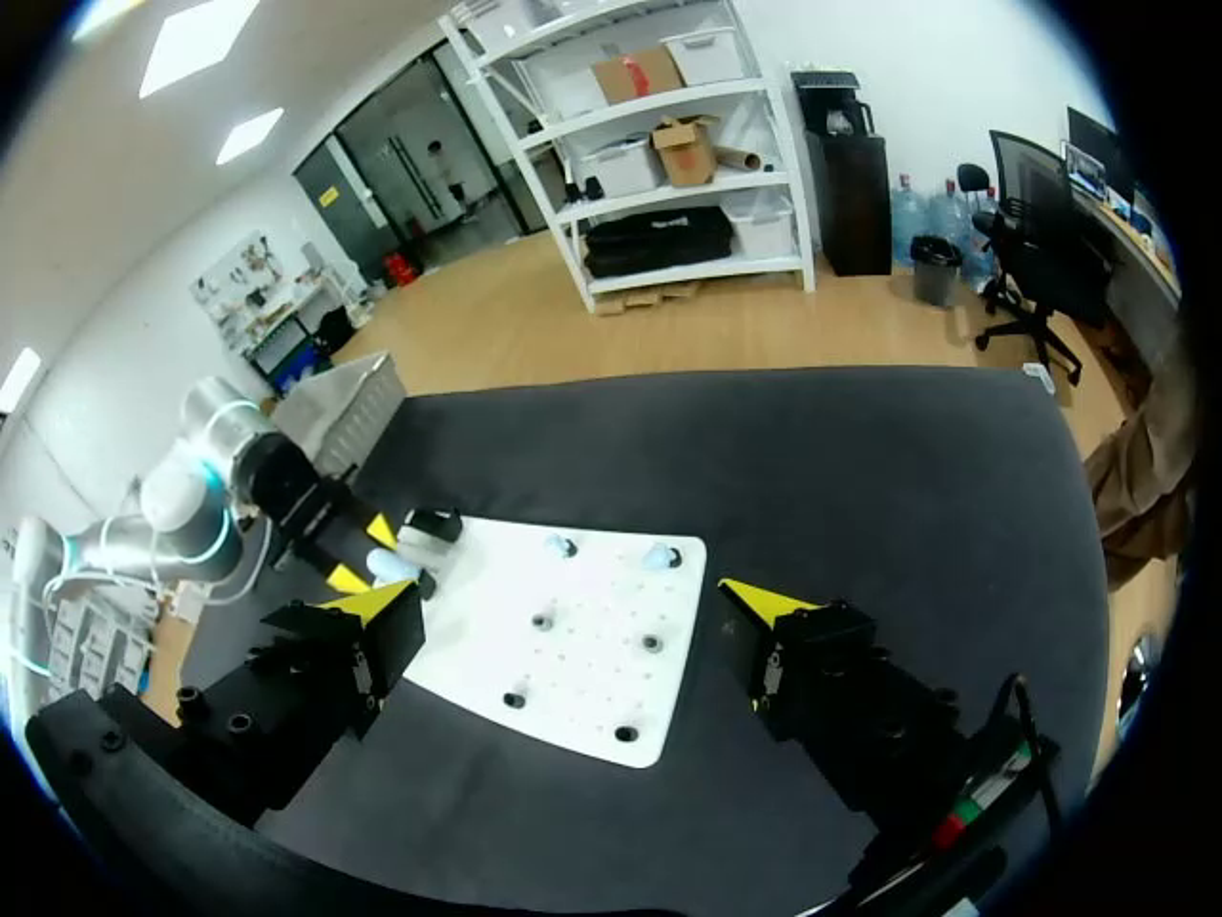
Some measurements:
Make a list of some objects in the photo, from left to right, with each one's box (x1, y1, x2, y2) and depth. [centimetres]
- white plastic basket: [271, 353, 407, 476]; 47.1 cm
- black bag: [315, 308, 355, 357]; 351.8 cm
- white pegboard: [405, 518, 706, 768]; 25.2 cm
- white metal shelf: [558, 166, 789, 224]; 131.1 cm
- white plastic bin: [579, 136, 664, 197]; 138.7 cm
- black bag: [584, 206, 733, 277]; 177.6 cm
- white metal shelf: [588, 254, 804, 294]; 164.8 cm
- cardboard box: [653, 117, 718, 187]; 122.4 cm
- white plastic bin: [722, 191, 796, 258]; 146.8 cm
- black cabinet: [806, 132, 892, 275]; 113.9 cm

